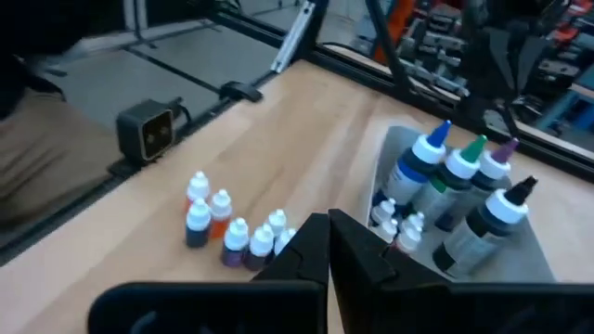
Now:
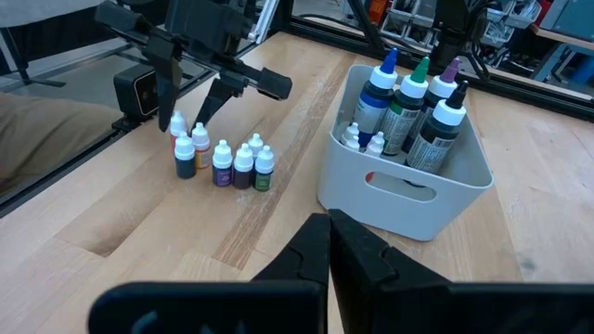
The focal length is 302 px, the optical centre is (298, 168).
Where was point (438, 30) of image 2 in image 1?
[470, 79]
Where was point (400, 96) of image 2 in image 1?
[446, 173]
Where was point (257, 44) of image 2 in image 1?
[278, 72]
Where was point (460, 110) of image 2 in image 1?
[521, 208]
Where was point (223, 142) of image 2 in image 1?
[240, 221]
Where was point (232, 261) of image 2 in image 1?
out of view
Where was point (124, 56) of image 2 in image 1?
[133, 51]
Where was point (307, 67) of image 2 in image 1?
[330, 106]
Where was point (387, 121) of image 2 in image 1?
[426, 196]
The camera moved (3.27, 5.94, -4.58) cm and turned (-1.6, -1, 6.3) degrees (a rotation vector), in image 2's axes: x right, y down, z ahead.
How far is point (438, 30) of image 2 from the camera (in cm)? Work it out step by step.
Same point in image 1: (470, 79)
Lens distortion: small
Without the rotation = (470, 79) rotated by (1.6, 1, -6.3) degrees = (467, 50)
Parallax in x = 467 − 438 = 29 px
Pixels from centre = 467 − 298 = 169 px
Depth = (focal length × move right − pixels from centre × move ahead) ÷ parallax = (302 × 3.27 − 169 × (-4.58)) ÷ 29 = (987.54 − (-774.02)) ÷ 29 = 1761.56 ÷ 29 = 60.7 cm
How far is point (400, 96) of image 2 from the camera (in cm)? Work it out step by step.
Same point in image 1: (446, 173)
Lens distortion: small
Without the rotation = (446, 173) rotated by (1.6, 1, -6.3) degrees = (452, 148)
Parallax in x = 452 − 400 = 52 px
Pixels from centre = 452 − 298 = 154 px
Depth = (focal length × move right − pixels from centre × move ahead) ÷ parallax = (302 × 3.27 − 154 × (-4.58)) ÷ 52 = (987.54 − (-705.32)) ÷ 52 = 1692.86 ÷ 52 = 32.6 cm
